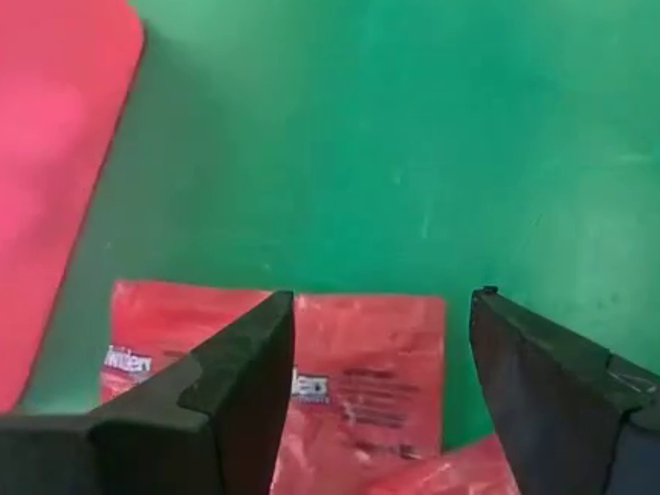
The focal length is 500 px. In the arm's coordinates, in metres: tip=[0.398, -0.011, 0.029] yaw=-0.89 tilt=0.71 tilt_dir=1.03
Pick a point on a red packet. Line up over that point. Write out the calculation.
Red packet: at (365, 381)
Spot straight below the gripper: (406, 324)
Offset right in the image ≈ -0.012 m
Offset up in the image ≈ -0.015 m
Image right, in the arm's axes = (cos(yaw), sin(yaw)) = (cos(-0.89), sin(-0.89)) = (0.629, -0.777)
Image up, in the arm's axes = (-sin(yaw), cos(yaw)) = (0.777, 0.629)
Move = offset right × image right + offset up × image up = -0.012 × (0.629, -0.777) + (-0.015) × (0.777, 0.629) = (-0.019, 0.000) m
Target = tip + move = (0.398, -0.011) + (-0.019, 0.000) = (0.379, -0.011) m
Distance to move = √((-0.019)² + 0.000²) = 0.019 m
Already lined up (within 0.02 m)? 0.019 < 0.02, so yes
